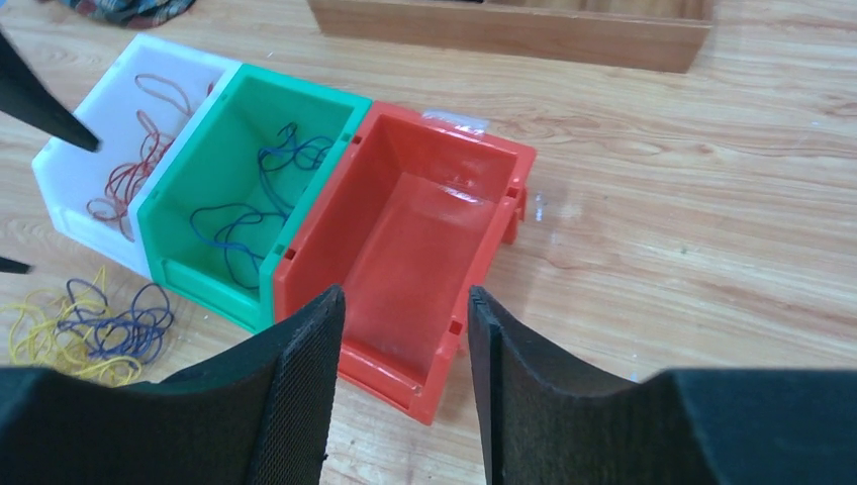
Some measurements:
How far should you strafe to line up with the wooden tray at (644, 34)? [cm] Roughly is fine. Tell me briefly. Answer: 18 cm right, roughly.
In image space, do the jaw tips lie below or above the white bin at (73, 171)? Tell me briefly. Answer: The jaw tips appear below the white bin at (73, 171) in the 2D image.
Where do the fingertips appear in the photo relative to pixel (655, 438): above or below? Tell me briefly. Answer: In the photo, the fingertips are above pixel (655, 438).
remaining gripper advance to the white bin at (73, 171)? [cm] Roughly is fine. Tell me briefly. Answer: The white bin is 19 cm ahead.
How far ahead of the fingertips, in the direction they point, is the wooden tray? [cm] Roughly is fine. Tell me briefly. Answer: 26 cm along the approach axis.
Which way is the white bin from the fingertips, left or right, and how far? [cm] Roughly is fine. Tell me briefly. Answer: Best guess: 29 cm left.
